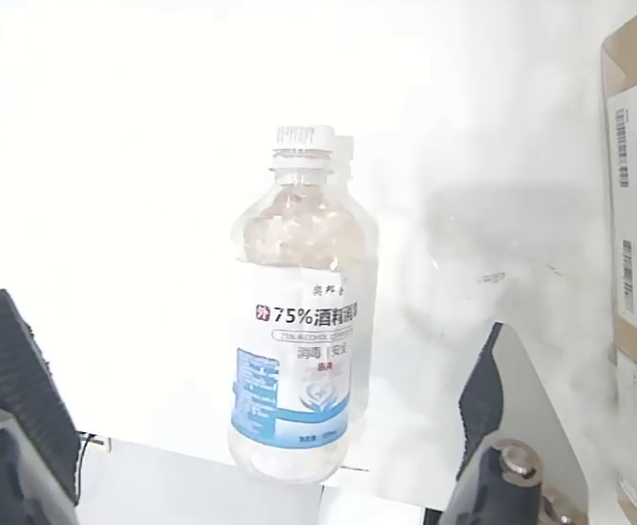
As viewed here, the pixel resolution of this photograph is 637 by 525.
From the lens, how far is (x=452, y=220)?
0.832ft

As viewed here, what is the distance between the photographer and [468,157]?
24.7cm

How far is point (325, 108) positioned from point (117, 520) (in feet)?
4.038

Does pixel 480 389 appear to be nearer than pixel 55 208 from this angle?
Yes

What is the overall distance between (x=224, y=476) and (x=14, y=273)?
0.842m

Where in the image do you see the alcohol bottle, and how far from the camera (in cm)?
[298, 334], 21.1 cm

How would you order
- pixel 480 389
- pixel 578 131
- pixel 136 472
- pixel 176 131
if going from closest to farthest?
pixel 480 389
pixel 578 131
pixel 176 131
pixel 136 472

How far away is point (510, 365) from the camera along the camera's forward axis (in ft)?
0.356

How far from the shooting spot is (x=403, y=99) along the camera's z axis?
0.248m

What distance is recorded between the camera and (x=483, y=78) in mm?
240

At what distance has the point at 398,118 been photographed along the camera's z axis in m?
0.250

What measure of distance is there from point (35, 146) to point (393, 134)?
0.750 ft

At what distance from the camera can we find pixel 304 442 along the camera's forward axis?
0.718 ft

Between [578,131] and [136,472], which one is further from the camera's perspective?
[136,472]

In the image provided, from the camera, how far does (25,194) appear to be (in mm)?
297

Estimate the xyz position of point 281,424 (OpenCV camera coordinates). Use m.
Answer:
(-0.017, 0.078, 0.218)

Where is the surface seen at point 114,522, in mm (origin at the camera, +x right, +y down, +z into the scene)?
(-527, 677, 1085)

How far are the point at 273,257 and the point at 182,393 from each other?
0.146m
